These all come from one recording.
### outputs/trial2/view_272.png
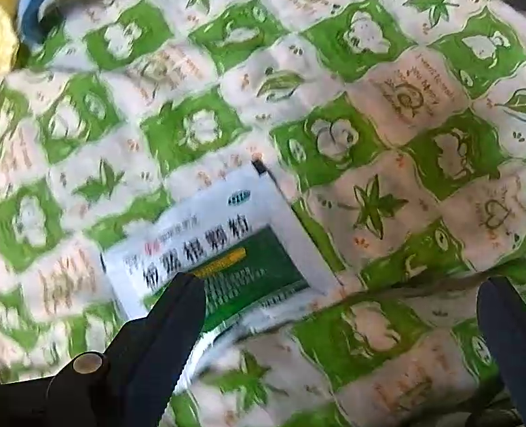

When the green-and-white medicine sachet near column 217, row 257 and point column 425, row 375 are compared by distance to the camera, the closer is point column 425, row 375.
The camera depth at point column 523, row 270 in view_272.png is 16.3 cm.
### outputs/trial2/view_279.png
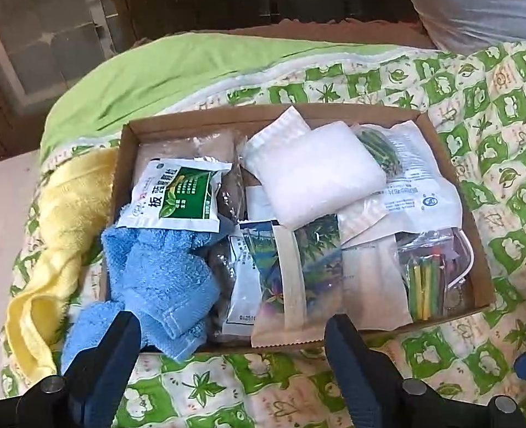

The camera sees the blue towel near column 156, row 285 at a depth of 18.7 cm.
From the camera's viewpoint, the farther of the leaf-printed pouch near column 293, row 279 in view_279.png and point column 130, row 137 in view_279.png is point column 130, row 137 in view_279.png.
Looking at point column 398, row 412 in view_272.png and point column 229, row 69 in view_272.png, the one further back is point column 229, row 69 in view_272.png.
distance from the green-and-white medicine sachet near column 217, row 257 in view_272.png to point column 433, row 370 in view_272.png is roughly 9.8 cm
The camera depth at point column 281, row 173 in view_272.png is 18.5 cm.
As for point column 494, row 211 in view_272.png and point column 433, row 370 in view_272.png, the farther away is point column 494, row 211 in view_272.png.
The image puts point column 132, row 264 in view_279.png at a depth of 19.9 cm.
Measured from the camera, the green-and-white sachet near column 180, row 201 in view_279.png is 21.7 cm away.
